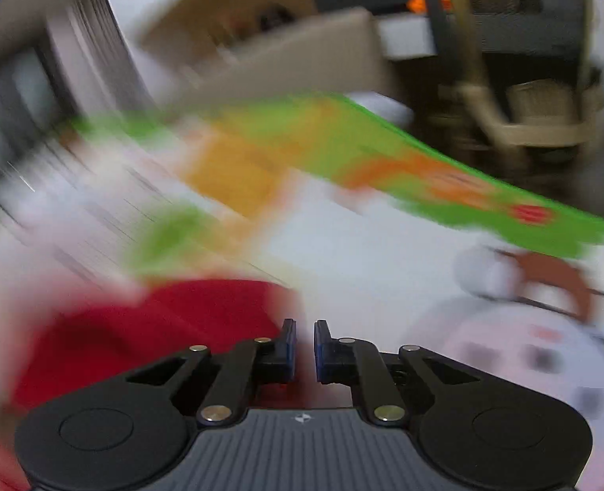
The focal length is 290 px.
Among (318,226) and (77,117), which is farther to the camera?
(77,117)

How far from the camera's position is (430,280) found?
22.4cm

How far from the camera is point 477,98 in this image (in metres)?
0.561

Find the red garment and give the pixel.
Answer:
(161,326)

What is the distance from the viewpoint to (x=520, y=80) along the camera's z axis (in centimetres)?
50.8

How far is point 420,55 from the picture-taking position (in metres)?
0.854

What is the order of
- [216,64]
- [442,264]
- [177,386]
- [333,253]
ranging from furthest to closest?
[216,64] → [333,253] → [442,264] → [177,386]

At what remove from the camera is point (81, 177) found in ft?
1.443

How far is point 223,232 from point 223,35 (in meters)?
1.422

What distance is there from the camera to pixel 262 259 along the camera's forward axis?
1.095ft

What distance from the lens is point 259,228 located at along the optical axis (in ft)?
1.308

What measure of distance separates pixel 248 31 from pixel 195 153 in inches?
47.37

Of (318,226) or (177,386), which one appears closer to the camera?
(177,386)

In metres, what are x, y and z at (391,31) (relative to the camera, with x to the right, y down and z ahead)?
(0.325, -0.794, 0.840)

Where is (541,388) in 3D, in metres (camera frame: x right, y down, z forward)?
(0.144, 0.084, 0.116)

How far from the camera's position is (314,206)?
0.407 meters

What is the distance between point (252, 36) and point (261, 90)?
0.527m

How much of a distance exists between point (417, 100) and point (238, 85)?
778 mm
